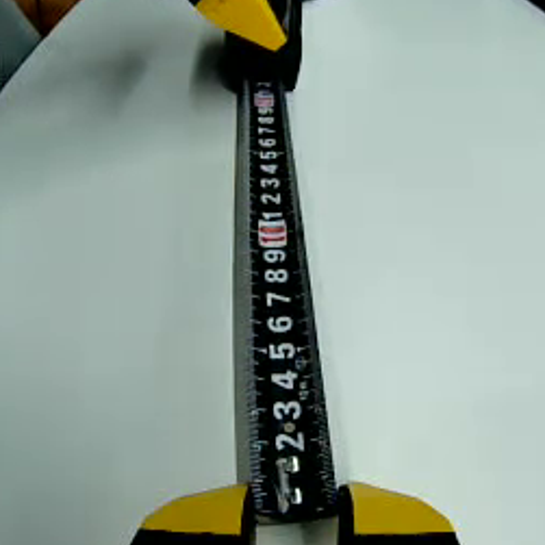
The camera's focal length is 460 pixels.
Q: 0.05 m wide hole, the tape measure pass or not
(Y/N)
A: Y.
Q: depth of the tape measure
A: 0.129 m.
